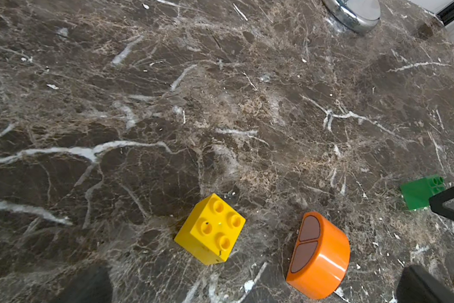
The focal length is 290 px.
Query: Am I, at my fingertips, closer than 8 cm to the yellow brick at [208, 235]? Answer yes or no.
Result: no
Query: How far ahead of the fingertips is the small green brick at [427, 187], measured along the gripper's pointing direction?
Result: roughly 220 mm
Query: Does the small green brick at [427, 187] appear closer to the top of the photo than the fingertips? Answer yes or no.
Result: yes
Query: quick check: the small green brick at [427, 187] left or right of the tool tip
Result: right
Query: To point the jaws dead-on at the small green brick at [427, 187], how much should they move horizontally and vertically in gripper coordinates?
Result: right by 216 mm, down by 143 mm
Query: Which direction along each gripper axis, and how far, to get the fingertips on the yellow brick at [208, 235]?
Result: left by 29 mm, down by 64 mm, forward by 77 mm
